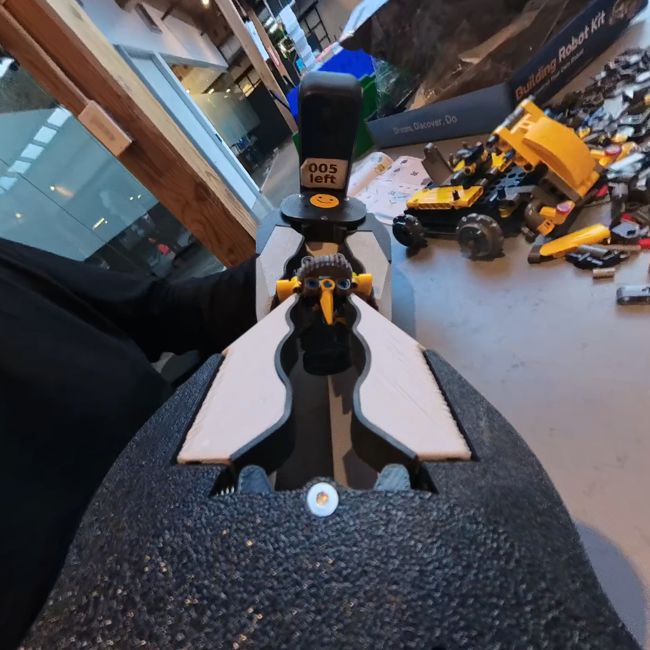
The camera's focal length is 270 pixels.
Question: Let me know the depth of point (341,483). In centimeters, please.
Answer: About 18.3 cm.

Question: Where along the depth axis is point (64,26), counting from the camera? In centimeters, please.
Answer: Looks like 69.8 cm.

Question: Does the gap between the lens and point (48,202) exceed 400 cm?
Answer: No.

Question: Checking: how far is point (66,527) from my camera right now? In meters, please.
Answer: I'd estimate 0.188 m.

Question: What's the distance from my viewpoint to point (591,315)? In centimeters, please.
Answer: Around 16.5 cm.

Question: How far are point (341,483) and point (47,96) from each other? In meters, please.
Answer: Roughly 4.360 m.

